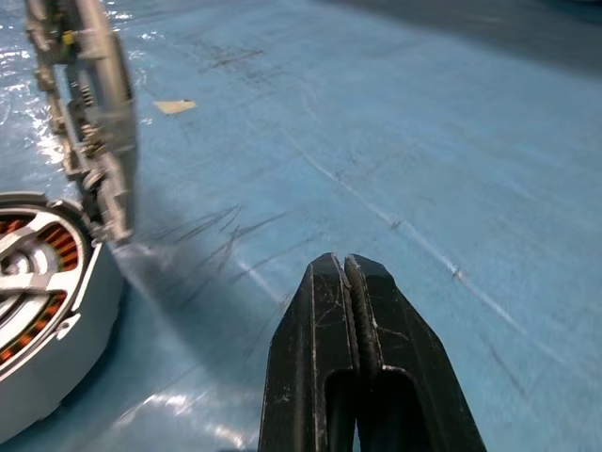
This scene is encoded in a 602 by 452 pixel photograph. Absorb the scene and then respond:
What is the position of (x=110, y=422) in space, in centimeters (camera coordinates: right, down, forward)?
(-5.9, 6.2, 11.6)

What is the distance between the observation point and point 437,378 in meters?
0.060

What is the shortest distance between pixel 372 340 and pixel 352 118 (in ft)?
0.648

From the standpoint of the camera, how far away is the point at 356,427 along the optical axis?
65 mm

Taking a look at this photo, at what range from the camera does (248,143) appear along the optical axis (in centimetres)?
22.3

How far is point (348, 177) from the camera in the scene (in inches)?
7.74

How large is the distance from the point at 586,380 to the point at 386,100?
19.7cm

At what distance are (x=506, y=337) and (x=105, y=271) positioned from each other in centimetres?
14.5

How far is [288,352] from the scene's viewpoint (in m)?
0.066

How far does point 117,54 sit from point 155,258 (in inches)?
3.82

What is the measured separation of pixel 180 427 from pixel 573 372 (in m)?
0.129

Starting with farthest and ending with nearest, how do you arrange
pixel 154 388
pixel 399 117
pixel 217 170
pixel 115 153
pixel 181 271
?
pixel 399 117
pixel 217 170
pixel 181 271
pixel 154 388
pixel 115 153

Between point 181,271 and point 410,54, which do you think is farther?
point 410,54

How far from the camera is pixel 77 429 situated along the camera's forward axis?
0.375ft

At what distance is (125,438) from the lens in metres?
0.113

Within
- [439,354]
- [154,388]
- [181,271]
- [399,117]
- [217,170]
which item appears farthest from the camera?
[399,117]

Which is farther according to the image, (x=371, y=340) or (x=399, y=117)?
(x=399, y=117)

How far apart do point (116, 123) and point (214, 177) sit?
113 millimetres

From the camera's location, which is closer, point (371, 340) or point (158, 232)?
point (371, 340)

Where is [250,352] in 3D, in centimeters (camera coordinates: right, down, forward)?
(-1.6, 4.4, 13.0)

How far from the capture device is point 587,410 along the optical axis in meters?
0.113

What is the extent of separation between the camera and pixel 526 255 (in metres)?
0.156

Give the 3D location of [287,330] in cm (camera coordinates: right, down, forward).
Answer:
(-0.2, 2.0, 7.2)
